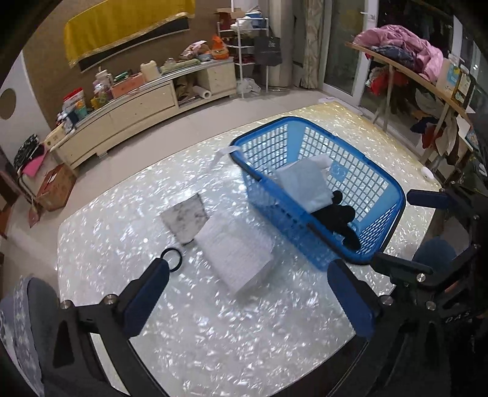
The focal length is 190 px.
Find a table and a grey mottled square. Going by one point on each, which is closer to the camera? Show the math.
Table: at (213, 336), depth ≈ 24.1 cm
Grey mottled square: at (184, 218), depth ≈ 35.6 cm
Compare the depths: 24.1 < 35.6
Answer: table
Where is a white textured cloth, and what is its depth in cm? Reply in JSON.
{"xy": [236, 250], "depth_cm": 29.1}
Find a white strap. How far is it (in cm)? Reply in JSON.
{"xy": [233, 149], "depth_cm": 27.6}
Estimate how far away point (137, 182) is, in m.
0.436
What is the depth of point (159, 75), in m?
1.119
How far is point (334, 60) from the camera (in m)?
1.527
